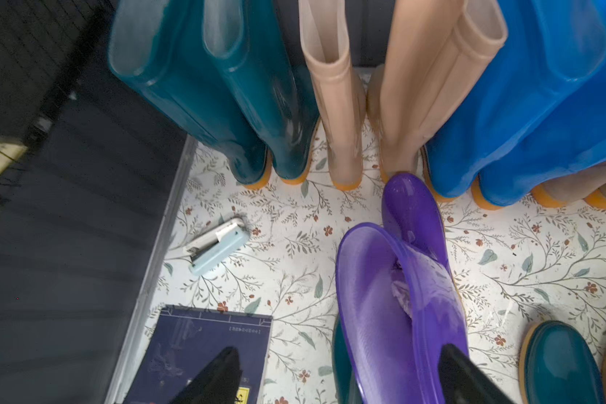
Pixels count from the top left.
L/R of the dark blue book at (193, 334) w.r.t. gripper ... left
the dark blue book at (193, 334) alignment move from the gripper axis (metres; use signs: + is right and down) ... (-0.219, 0.228)
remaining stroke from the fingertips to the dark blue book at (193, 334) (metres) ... 0.195
